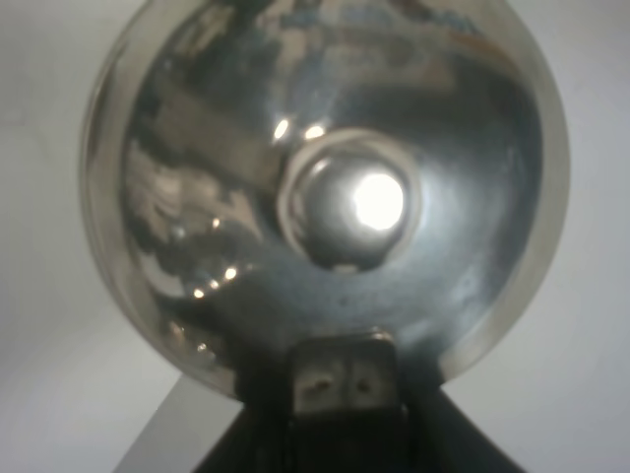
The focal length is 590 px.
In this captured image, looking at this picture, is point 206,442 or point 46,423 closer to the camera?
point 46,423

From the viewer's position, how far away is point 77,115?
0.647 ft

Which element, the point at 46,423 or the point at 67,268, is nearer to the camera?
the point at 67,268

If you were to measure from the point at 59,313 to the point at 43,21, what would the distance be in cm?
12.0

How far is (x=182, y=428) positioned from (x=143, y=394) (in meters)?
0.050

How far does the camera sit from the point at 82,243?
23.0 cm

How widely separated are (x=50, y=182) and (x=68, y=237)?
0.088 ft

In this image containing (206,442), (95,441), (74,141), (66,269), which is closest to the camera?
(74,141)

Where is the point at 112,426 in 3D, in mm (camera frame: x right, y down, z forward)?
(-107, 99, 318)

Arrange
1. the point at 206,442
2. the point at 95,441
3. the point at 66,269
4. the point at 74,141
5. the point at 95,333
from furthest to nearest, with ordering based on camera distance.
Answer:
the point at 206,442
the point at 95,441
the point at 95,333
the point at 66,269
the point at 74,141

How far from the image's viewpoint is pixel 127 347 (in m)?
0.288

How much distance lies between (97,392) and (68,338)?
50 mm

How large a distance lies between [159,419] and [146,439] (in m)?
0.014

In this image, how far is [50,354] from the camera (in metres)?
0.253

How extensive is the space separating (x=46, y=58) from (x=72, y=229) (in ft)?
0.221

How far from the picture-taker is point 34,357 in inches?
9.74

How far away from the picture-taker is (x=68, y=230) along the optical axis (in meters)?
0.222

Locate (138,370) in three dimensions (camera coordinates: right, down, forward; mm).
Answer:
(-90, 66, 305)

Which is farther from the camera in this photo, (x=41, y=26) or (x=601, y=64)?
(x=601, y=64)

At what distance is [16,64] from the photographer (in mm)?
173

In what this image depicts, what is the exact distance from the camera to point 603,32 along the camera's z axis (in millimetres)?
290

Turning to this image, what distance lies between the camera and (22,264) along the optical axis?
0.216 metres

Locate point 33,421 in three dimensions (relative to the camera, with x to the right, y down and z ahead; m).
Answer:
(-0.126, 0.081, 0.269)
